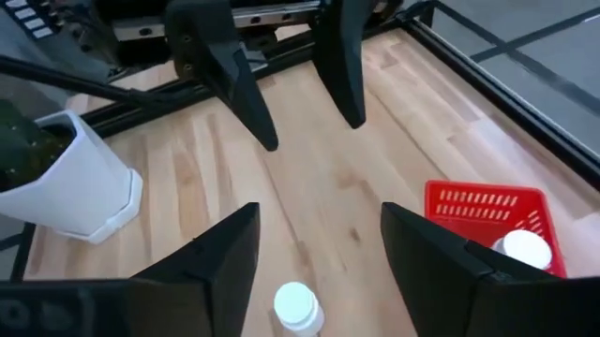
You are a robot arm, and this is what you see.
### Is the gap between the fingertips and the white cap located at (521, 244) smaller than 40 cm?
yes

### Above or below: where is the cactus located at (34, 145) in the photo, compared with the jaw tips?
above

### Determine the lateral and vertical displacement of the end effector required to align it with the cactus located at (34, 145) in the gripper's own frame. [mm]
left 316 mm / down 44 mm

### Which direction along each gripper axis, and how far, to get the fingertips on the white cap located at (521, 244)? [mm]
right 183 mm / down 101 mm / forward 127 mm

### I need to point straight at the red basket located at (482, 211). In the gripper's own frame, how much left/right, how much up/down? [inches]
right 7.7 in / down 4.4 in

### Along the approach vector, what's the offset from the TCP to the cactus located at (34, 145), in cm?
23.9 cm

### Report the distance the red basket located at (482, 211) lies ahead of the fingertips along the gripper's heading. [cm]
20.7 cm

